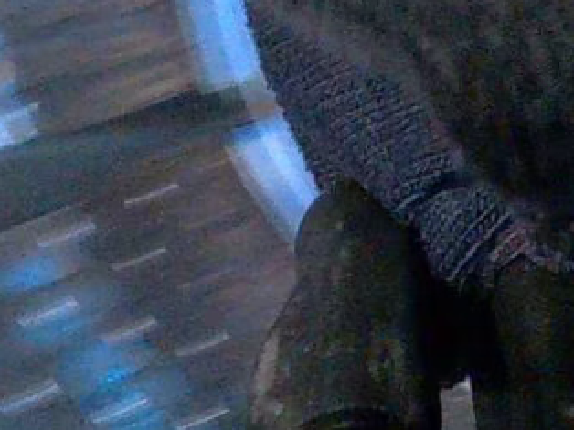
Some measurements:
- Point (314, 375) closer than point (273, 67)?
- Yep
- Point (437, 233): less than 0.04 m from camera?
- Nope
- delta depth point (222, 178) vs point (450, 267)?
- Point (222, 178) is 0.390 m farther back.
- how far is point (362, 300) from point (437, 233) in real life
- Around 0.012 m, point to point.
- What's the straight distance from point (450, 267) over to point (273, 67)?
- It's about 0.044 m.
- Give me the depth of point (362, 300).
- Around 0.064 m.
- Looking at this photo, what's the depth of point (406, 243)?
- About 0.071 m.
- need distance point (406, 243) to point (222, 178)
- approx 0.394 m
